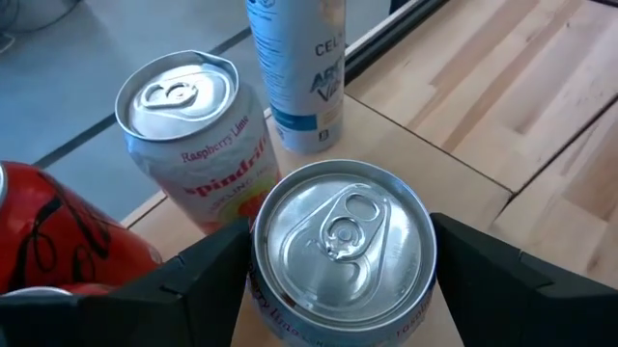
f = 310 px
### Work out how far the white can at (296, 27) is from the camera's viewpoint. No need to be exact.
161 millimetres

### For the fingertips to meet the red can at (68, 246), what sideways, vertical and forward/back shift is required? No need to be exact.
left 113 millimetres, then down 17 millimetres, then forward 16 millimetres

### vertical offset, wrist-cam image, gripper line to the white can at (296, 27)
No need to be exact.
up 73 millimetres

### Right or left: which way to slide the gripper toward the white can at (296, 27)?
left

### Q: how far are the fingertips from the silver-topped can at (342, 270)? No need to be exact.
22 millimetres

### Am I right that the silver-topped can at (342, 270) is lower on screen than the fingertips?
yes

